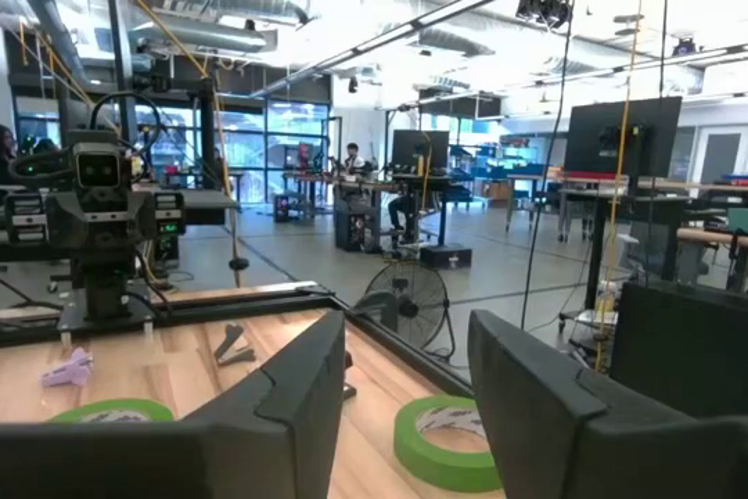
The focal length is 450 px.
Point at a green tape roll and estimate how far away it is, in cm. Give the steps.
Location: (117, 409)
Opposite edges: (64, 411), (169, 409)
Size in the image = √((169 − 64)² + (411 − 409)²) = 105 px
Physical size ≈ 10.3 cm
Depth = focal length × physical size ÷ size in the image = 450 × 10.3 ÷ 105 = 44.1 cm
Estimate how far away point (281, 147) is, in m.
5.847
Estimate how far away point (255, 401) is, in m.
0.062
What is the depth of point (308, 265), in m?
4.582
